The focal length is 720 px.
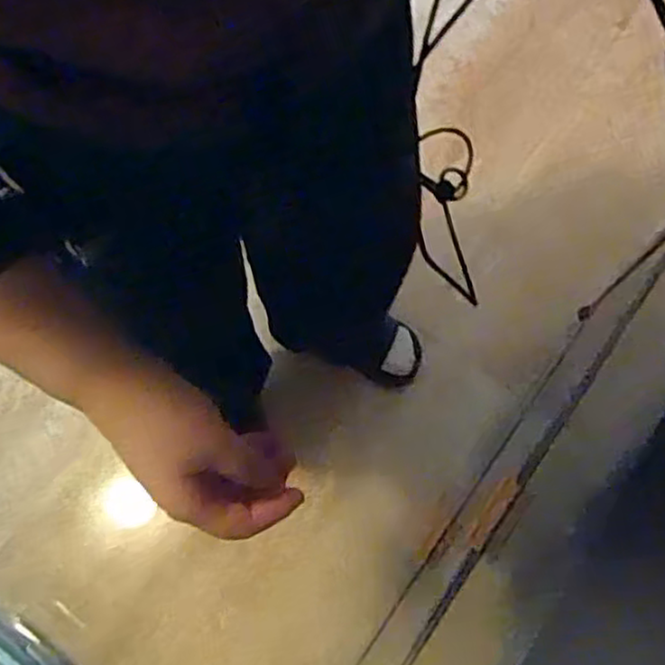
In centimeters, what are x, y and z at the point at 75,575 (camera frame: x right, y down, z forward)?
(-40.1, 37.8, 110.2)

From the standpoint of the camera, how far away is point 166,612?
3.692 feet

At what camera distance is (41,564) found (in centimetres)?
109.5

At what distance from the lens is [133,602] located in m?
1.118

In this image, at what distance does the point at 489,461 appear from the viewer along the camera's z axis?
1.096m

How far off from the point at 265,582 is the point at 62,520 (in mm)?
342

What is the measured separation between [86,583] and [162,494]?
0.872m

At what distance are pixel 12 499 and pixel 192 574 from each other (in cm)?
31.1

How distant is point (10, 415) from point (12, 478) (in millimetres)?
104

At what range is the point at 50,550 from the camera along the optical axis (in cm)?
110.0

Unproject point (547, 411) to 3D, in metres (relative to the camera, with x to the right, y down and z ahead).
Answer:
(0.315, 0.118, 1.076)

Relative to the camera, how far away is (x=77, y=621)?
108.2cm

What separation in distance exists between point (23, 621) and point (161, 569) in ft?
0.702

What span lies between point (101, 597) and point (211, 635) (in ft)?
0.601

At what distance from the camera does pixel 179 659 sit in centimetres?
110.1

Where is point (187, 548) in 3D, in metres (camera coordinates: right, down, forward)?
(-0.242, 0.357, 1.178)

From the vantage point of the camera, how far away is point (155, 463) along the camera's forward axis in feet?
1.155

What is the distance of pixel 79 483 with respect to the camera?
1.154m
